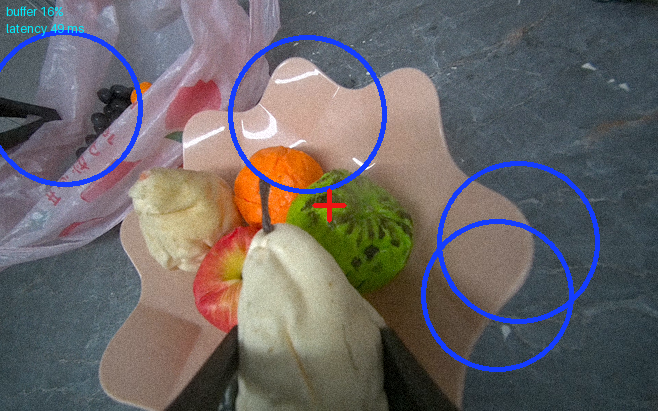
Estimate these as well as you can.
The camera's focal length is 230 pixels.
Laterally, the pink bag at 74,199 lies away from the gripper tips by 21.7 centimeters to the left.
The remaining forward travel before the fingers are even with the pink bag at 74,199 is 13.2 centimeters.
